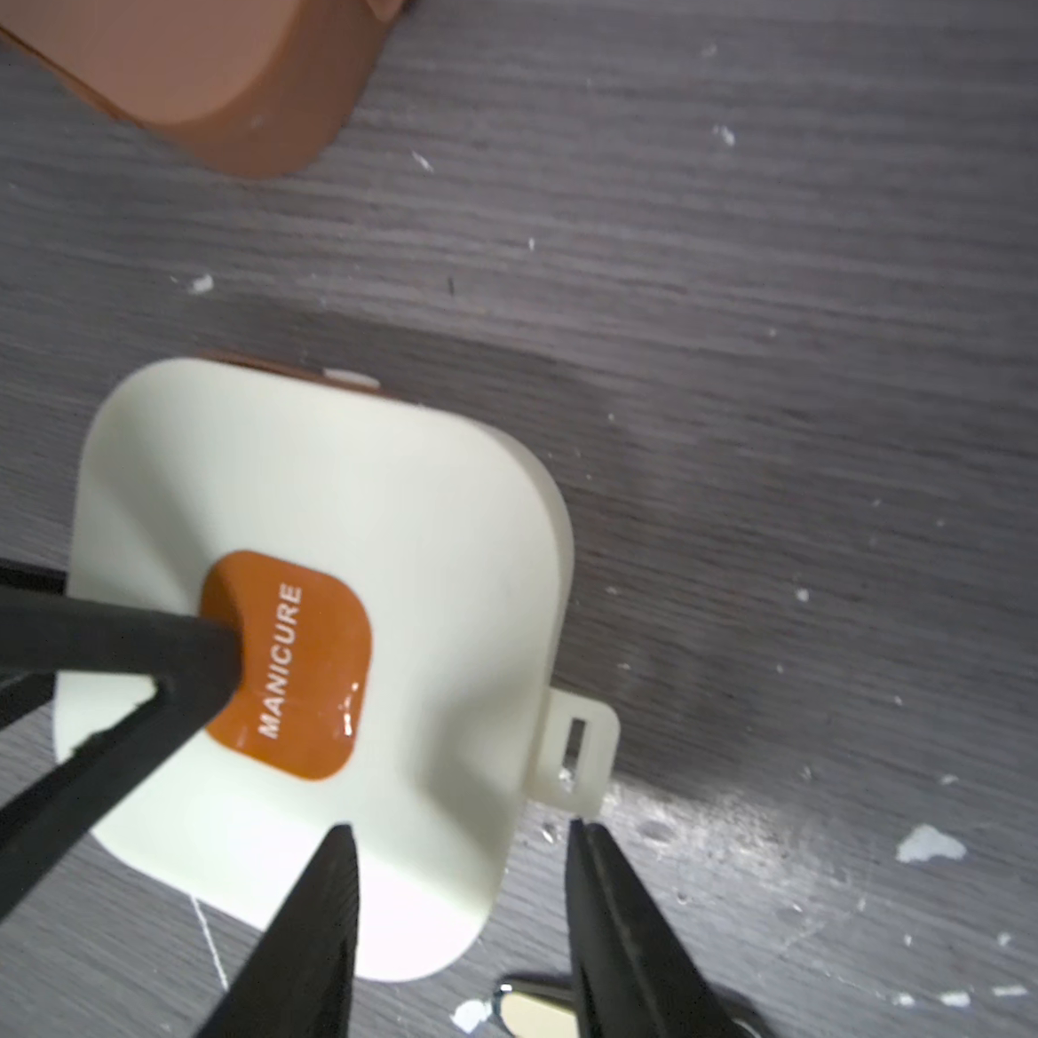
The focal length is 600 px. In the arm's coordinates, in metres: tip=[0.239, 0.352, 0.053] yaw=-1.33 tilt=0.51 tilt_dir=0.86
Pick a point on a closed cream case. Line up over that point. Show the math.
Closed cream case: at (299, 471)
Spot straight below the gripper: (509, 811)
Gap right in the picture ≈ -0.041 m
Gap up in the picture ≈ 0.056 m
Picture right, in the arm's axes = (cos(yaw), sin(yaw)) = (cos(-1.33), sin(-1.33)) = (0.238, -0.971)
Picture up, in the arm's axes = (-sin(yaw), cos(yaw)) = (0.971, 0.238)
Move = gap right × picture right + gap up × picture up = -0.041 × (0.238, -0.971) + 0.056 × (0.971, 0.238) = (0.045, 0.053) m
Target = tip + move = (0.239, 0.352) + (0.045, 0.053) = (0.284, 0.405) m
Length of the move = √(0.045² + 0.053²) = 0.070 m
Lined up before the move (within 0.02 m)? 0.070 ≥ 0.02, so no
